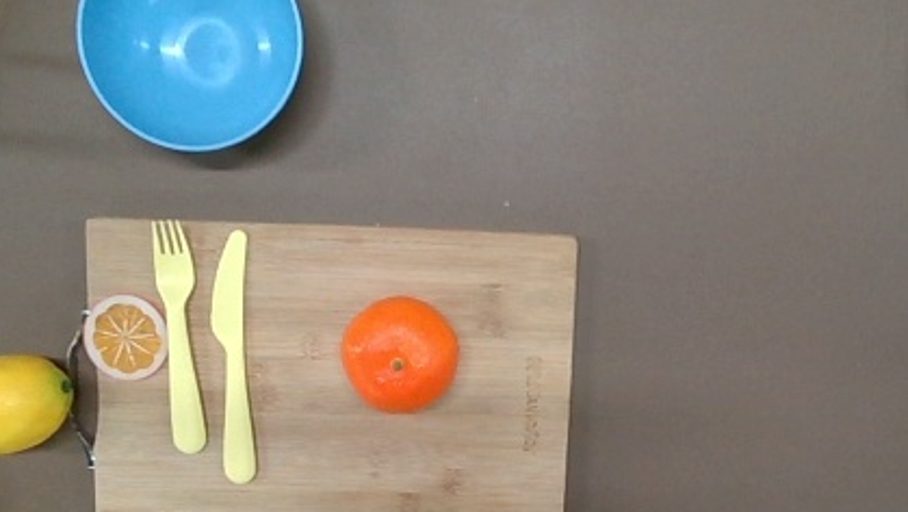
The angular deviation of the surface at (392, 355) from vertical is 84 deg.
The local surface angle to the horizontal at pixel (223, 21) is 9 deg.
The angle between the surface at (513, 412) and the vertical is 89 deg.
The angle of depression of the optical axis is 87 deg.
